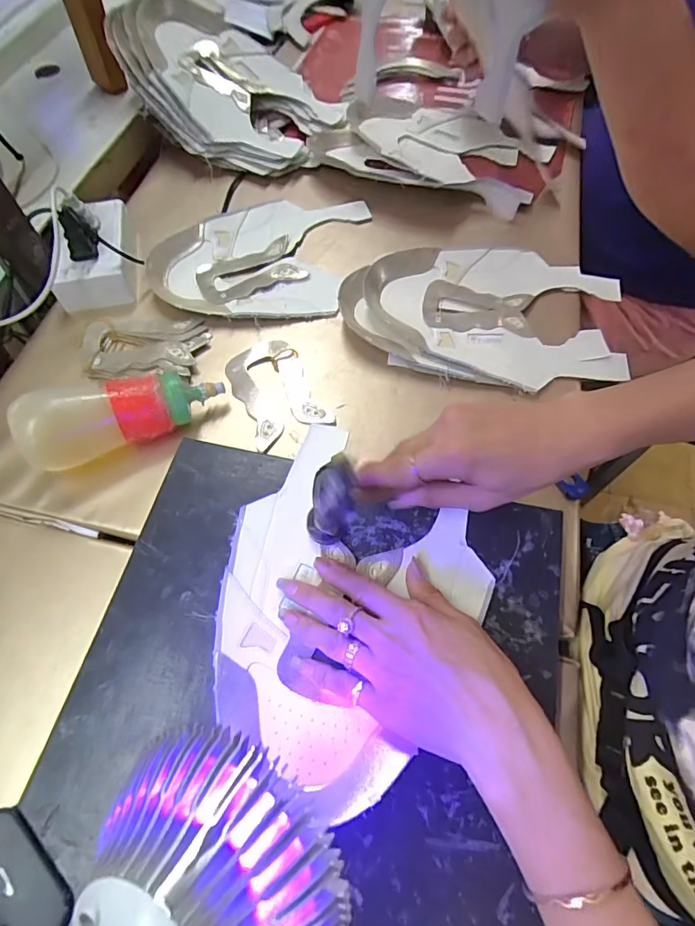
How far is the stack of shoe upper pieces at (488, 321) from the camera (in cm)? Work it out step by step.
Edge pixels: (338, 295), (618, 301)
Actual size ≈ 28.1 cm
Size in pixels = √((618 - 338)² + (301 - 295)²) = 280 px
Focal length ≈ 470 px
Depth = focal length · actual size / size in pixels = 470 · 28.1 / 280 = 47.2 cm
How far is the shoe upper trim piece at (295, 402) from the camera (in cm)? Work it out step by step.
Edge pixels: (237, 355), (276, 442)
Actual size ≈ 8.9 cm
Size in pixels = √((276 - 237)² + (442 - 355)²) = 95 px
Depth = focal length · actual size / size in pixels = 470 · 8.9 / 95 = 44.0 cm
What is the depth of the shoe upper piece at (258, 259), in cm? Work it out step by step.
Edge pixels: (147, 276), (339, 277)
Actual size ≈ 20.5 cm
Size in pixels = √((339 - 147)² + (277 - 276)²) = 192 px
Depth = focal length · actual size / size in pixels = 470 · 20.5 / 192 = 50.2 cm
